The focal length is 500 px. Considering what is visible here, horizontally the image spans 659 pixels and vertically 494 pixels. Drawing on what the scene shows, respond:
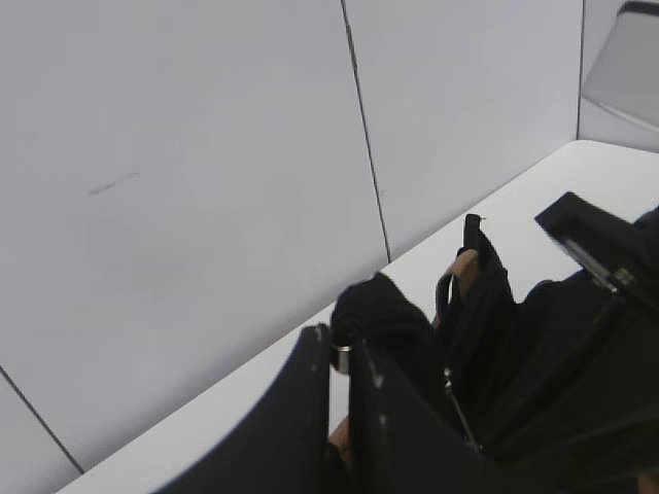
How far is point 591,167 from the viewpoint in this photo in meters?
0.725

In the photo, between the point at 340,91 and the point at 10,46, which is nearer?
the point at 10,46

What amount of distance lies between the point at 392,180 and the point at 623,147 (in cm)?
40.0

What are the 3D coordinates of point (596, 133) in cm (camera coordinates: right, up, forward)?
(41.5, 15.1, 79.4)

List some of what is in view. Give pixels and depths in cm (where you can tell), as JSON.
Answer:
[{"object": "pale panelled wall", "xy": [207, 154], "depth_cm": 44.1}, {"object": "bag", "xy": [494, 320]}]

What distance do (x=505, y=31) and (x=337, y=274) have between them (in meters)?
0.365

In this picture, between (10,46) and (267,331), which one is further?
(267,331)

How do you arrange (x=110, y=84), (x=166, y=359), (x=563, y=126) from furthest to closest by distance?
1. (x=563, y=126)
2. (x=166, y=359)
3. (x=110, y=84)

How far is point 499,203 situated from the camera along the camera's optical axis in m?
0.692

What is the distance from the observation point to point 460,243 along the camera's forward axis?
24.80 inches

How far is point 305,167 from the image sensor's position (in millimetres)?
511

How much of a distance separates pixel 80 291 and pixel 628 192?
0.638m

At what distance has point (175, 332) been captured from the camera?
481mm

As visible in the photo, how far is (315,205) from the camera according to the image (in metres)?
0.536

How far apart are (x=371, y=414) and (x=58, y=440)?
45.7cm

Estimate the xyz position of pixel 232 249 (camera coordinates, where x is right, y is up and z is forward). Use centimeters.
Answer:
(-9.4, -1.9, 48.9)

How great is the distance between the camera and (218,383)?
504 mm

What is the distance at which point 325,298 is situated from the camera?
593mm
